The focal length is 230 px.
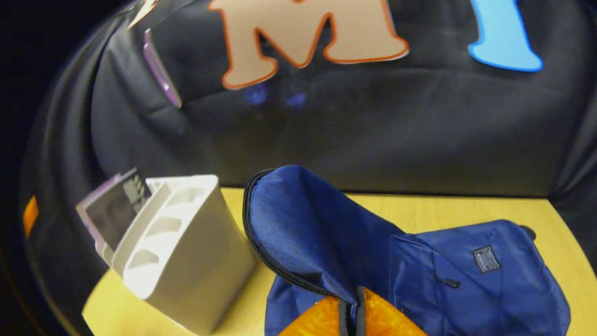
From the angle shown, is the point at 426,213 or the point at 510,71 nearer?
the point at 510,71

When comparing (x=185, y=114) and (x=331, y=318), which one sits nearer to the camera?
(x=331, y=318)

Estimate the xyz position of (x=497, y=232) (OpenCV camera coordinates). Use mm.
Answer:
(275, 94, 206)

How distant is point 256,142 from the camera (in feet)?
1.642

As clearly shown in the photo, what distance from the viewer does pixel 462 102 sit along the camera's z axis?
0.980 ft

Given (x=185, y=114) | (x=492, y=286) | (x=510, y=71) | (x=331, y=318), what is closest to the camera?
(x=331, y=318)

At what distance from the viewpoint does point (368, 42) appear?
1.001 feet

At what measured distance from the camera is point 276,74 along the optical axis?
1.262 ft

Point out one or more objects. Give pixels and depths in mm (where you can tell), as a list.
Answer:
- bench [561, 222]
- schoolbag [469, 285]: 160 mm

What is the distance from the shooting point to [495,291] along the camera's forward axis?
0.135 metres

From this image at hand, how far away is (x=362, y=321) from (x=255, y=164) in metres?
0.494

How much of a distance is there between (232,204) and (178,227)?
0.309m

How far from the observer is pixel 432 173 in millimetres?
397

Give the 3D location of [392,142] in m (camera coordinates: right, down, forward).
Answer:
(0.176, -0.059, 0.394)

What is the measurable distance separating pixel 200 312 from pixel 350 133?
429 mm

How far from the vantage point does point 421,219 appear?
369 mm

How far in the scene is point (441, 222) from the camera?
0.345 metres

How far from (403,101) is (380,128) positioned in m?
0.073
